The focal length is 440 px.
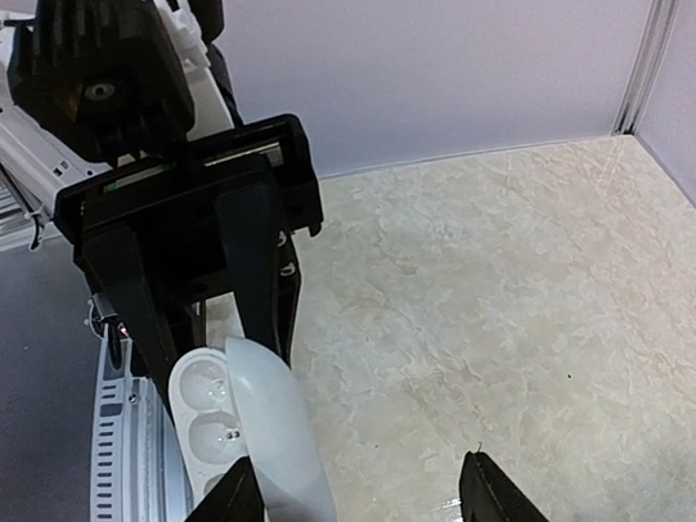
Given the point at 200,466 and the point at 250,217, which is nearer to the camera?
the point at 200,466

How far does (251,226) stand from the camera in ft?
0.435

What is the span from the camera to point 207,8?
165 mm

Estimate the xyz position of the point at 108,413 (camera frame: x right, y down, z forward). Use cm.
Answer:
(-25.8, 16.5, 40.6)

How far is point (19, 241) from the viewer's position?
58.6 cm

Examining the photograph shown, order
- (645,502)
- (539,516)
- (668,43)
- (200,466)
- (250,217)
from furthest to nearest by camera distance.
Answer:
(668,43)
(645,502)
(250,217)
(200,466)
(539,516)

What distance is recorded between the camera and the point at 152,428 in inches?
15.60

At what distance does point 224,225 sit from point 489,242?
1.418ft

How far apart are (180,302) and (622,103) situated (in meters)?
0.788

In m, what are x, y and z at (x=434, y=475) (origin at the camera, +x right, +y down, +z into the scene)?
(0.076, 0.191, 0.354)

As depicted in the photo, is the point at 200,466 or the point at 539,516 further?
the point at 200,466

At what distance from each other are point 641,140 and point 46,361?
3.207ft

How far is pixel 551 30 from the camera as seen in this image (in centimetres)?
51.7

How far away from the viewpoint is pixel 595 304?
44.3cm

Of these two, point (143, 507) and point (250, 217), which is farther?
point (143, 507)

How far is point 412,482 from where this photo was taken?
35.2 cm

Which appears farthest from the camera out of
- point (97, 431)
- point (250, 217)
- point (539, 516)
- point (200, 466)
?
point (97, 431)

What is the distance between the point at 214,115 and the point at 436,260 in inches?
14.97

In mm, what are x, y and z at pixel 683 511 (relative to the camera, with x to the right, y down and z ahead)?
(322, 245, 288)

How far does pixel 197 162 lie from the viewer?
5.70 inches

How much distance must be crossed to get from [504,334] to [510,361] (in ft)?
0.103

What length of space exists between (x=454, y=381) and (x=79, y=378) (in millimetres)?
417

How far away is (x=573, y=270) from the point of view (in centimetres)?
47.3
